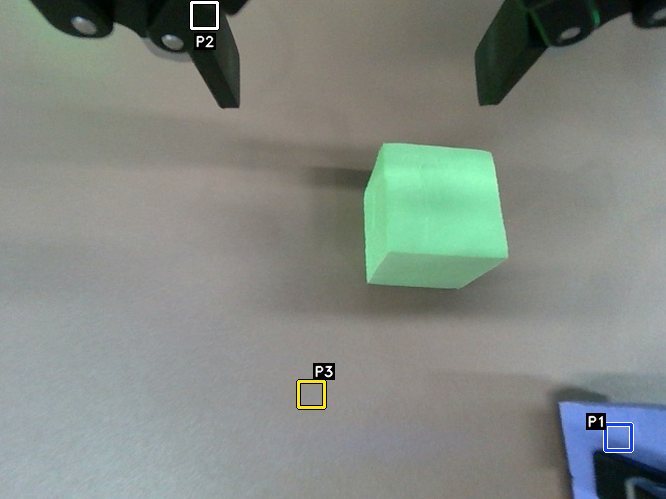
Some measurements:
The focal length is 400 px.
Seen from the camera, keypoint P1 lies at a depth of 7.2 inches.
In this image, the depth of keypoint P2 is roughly 3.6 inches.
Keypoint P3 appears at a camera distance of 8.3 inches.
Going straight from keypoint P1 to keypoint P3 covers 5.7 inches.
